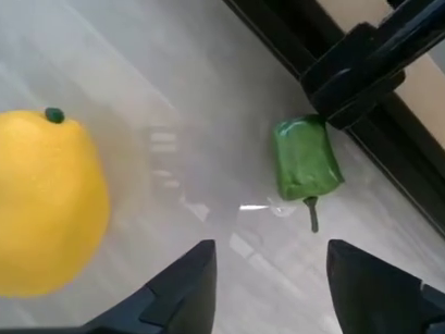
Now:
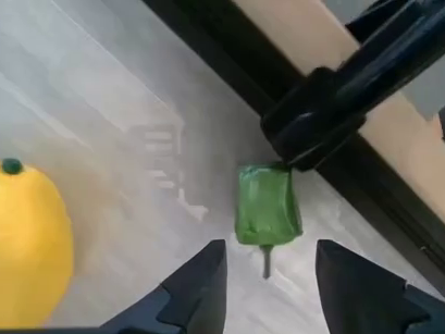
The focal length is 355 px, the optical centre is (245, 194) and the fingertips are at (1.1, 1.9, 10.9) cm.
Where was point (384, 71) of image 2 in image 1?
[422, 26]
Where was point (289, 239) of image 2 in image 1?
[334, 187]
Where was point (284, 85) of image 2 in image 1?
[327, 45]
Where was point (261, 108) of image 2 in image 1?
[301, 67]
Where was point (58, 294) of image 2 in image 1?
[93, 245]
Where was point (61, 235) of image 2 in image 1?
[98, 187]
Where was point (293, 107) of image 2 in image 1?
[333, 61]
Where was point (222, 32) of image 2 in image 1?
out of view
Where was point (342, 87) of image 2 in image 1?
[382, 42]
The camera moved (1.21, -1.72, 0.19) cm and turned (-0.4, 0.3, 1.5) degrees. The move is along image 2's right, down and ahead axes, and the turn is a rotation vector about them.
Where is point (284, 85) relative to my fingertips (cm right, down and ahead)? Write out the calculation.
In image 1: (327, 45)
Lens distortion: small
Without the rotation = (327, 45) rotated by (0.4, -0.3, -1.5) degrees = (321, 40)
Parallax in y = 40 - 85 = -45 px
Pixels from centre = 40 - 194 = -154 px
Depth = (focal length * move down - pixels from centre * move ahead) / parallax = (355 * (-1.72) - (-154) * 0.19) / (-45) = (-610.6 - (-29.26)) / (-45) = -581.34 / (-45) = 12.9 cm
Right of the camera = (x - centre x) * depth / focal length = (284 - 245) * 12.9 / 355 = 1.4 cm
Down from the camera = (y - centre y) * depth / focal length = (85 - 194) * 12.9 / 355 = -4.0 cm
From the fingertips = (right, down, depth) - fingertips = (1.4, -4.0, 12.9) - (1.1, 1.9, 10.9) = (0.3, -5.9, 2.0) cm
Between the fingers? no
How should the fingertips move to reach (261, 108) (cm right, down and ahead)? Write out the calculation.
In image 1: (301, 67)
Lens distortion: small
Without the rotation = (301, 67) rotated by (0.4, -0.3, -1.5) degrees = (296, 63)
Parallax in y = 63 - 108 = -45 px
Pixels from centre = 63 - 194 = -131 px
Depth = (focal length * move down - pixels from centre * move ahead) / parallax = (355 * (-1.72) - (-131) * 0.19) / (-45) = (-610.6 - (-24.89)) / (-45) = -585.71 / (-45) = 13.0 cm
Right of the camera = (x - centre x) * depth / focal length = (261 - 245) * 13.0 / 355 = 0.6 cm
Down from the camera = (y - centre y) * depth / focal length = (108 - 194) * 13.0 / 355 = -3.1 cm
From the fingertips = (right, down, depth) - fingertips = (0.6, -3.1, 13.0) - (1.1, 1.9, 10.9) = (-0.5, -5.0, 2.1) cm
Between the fingers? no
